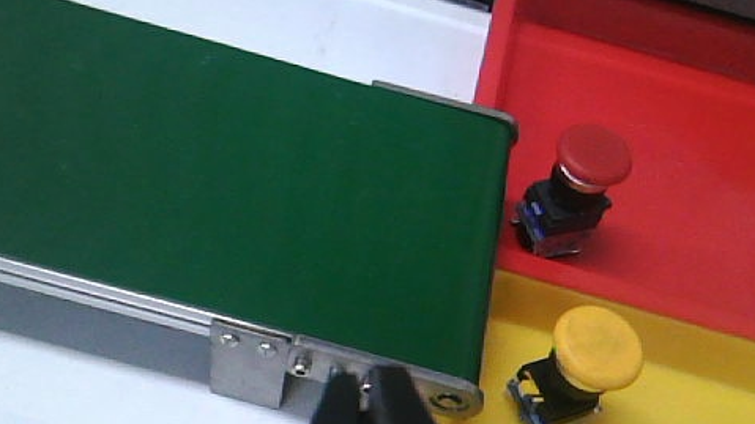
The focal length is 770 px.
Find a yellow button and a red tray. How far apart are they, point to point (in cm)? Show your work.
Yellow button: at (598, 349), depth ≈ 31.7 cm
Red tray: at (738, 226), depth ≈ 47.0 cm
Offset across the image ≈ 13.9 cm
Depth offset = 47.0 − 31.7 = 15.3 cm
Total distance = √(offset across the image² + depth offset²) = √(13.9² + 15.3²) = 20.7 cm
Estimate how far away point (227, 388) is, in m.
0.355
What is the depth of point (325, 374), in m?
0.316
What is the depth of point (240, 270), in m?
0.323
